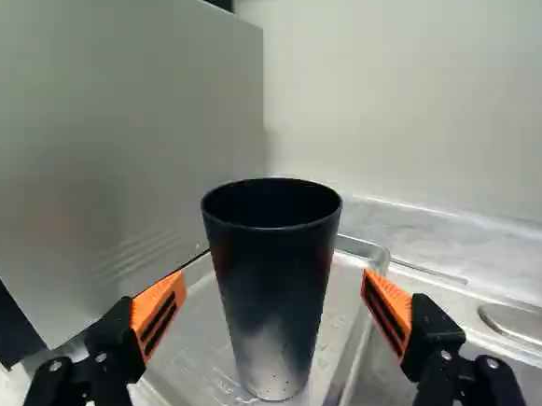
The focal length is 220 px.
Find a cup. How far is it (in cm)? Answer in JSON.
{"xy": [276, 319], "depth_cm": 13.5}
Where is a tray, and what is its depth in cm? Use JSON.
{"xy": [373, 259], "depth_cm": 35.5}
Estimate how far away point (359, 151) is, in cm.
37.3
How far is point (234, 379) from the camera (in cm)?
20.5
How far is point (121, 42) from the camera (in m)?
0.179
